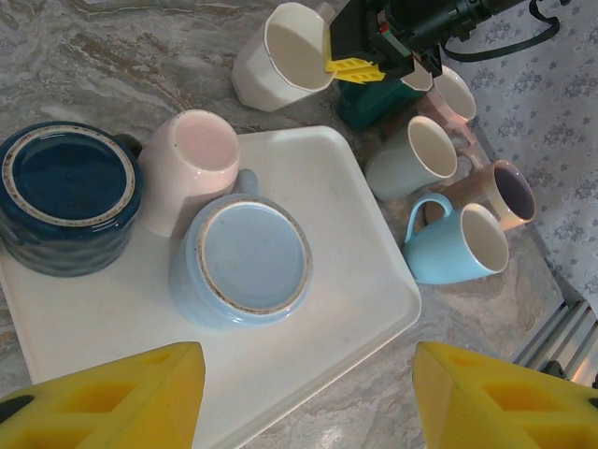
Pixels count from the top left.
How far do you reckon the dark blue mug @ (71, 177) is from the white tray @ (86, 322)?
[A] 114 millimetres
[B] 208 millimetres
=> A
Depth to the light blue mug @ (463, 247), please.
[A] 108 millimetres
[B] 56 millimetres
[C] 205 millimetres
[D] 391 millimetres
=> D
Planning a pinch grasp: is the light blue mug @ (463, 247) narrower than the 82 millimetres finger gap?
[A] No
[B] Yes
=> A
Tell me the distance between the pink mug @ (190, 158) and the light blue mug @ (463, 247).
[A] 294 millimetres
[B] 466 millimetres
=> A
